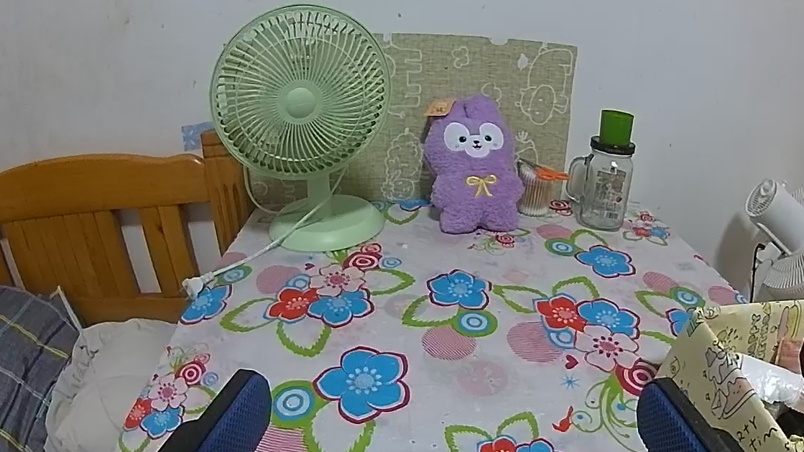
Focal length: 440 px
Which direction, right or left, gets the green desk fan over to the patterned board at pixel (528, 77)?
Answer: Right.
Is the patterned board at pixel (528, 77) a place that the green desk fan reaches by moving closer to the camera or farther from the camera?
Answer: Farther.
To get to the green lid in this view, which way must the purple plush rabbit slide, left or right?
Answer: Right.
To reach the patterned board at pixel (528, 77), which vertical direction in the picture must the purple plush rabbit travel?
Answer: Up.
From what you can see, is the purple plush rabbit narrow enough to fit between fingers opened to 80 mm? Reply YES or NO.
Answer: NO.
